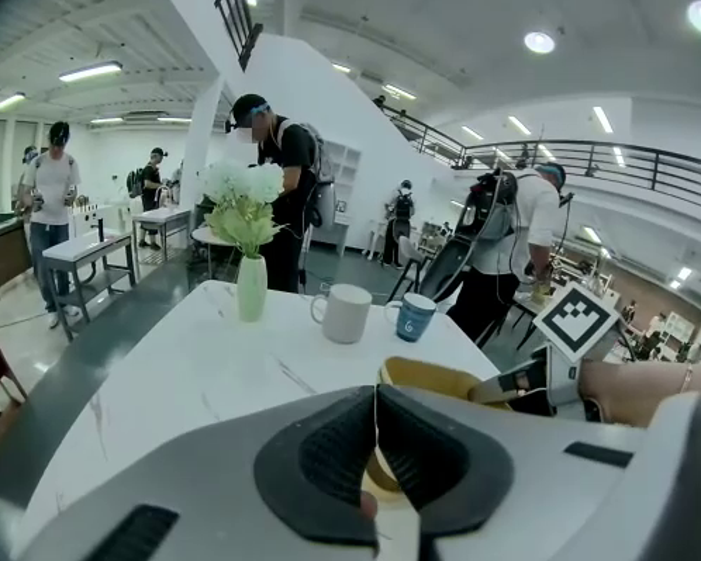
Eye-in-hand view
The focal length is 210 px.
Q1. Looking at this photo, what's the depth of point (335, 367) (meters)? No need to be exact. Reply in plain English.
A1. Looking through the camera, point (335, 367) is about 0.34 m away.

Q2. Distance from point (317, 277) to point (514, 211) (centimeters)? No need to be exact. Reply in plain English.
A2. Point (317, 277) lies at a distance from point (514, 211) of about 219 cm.

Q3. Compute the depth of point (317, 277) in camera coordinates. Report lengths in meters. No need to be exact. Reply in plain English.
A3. Looking through the camera, point (317, 277) is about 2.64 m away.

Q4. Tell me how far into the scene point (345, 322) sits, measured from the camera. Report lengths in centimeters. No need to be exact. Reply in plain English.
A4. The estimated depth of point (345, 322) from the camera is 38 cm.

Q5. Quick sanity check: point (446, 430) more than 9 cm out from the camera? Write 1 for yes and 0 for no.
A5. 0

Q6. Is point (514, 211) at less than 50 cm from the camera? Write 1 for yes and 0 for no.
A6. 0

